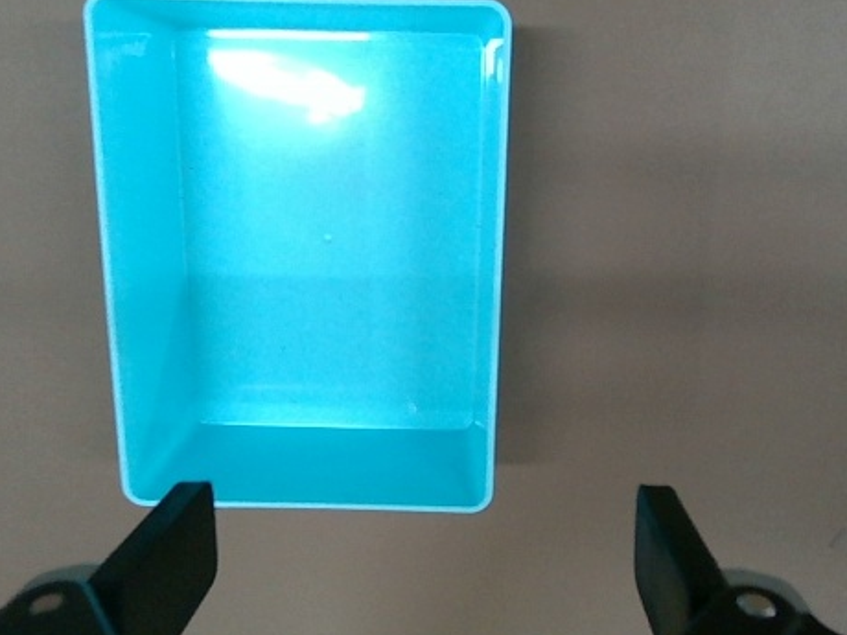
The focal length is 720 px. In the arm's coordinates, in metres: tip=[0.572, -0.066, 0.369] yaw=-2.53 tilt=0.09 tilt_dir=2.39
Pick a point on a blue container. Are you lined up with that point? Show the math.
Blue container: pixel (302, 148)
Spot straight below the gripper: (446, 251)
Error right in the image ≈ -0.102 m
Error up in the image ≈ 0.079 m
Image right, in the arm's axes = (cos(yaw), sin(yaw)) = (cos(-2.53), sin(-2.53)) = (-0.819, -0.574)
Image up, in the arm's axes = (-sin(yaw), cos(yaw)) = (0.574, -0.819)
Move = error right × image right + error up × image up = -0.102 × (-0.819, -0.574) + 0.079 × (0.574, -0.819) = (0.129, -0.006) m
Target = tip + move = (0.572, -0.066) + (0.129, -0.006) = (0.701, -0.072) m
Distance to move = √(0.129² + (-0.006)²) = 0.129 m
Lined up (within 0.02 m)? 0.129 ≥ 0.02, so no
